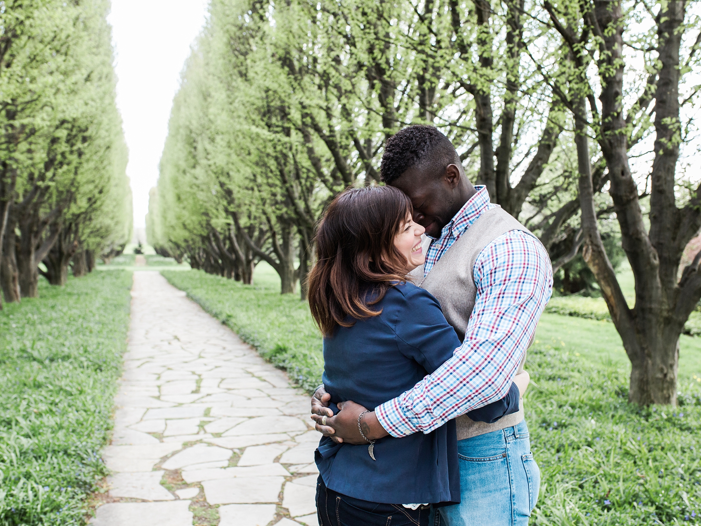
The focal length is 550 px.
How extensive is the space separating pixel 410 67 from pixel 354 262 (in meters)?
6.40

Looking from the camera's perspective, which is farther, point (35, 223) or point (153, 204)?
point (153, 204)

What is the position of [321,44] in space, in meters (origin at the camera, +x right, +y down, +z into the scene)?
(-0.50, -3.81, 9.58)

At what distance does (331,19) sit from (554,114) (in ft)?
17.2

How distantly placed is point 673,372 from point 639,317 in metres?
0.68

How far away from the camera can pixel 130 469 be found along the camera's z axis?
14.1 ft

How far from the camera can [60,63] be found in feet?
33.8

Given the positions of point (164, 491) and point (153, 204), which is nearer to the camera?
point (164, 491)

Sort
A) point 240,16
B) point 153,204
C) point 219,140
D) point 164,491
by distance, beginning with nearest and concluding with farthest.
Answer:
1. point 164,491
2. point 240,16
3. point 219,140
4. point 153,204

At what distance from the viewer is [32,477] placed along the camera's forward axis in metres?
3.59

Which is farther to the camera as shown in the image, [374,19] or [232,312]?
[232,312]

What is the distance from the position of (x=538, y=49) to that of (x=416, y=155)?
19.3ft

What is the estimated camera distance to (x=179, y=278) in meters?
30.3

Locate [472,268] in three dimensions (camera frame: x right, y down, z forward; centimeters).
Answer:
(33, 1, 147)

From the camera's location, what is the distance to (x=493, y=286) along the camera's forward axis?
136 cm

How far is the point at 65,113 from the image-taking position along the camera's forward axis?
10745 millimetres

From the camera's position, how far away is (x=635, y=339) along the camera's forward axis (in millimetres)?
5672

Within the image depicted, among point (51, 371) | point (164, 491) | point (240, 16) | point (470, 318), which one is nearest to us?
point (470, 318)

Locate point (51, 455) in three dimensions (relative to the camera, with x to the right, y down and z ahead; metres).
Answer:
(-2.14, 1.37, 3.96)

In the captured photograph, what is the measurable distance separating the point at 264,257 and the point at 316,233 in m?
19.3

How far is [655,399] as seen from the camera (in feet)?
18.6

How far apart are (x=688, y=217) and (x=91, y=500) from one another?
5744 mm

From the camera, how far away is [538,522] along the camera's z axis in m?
3.06
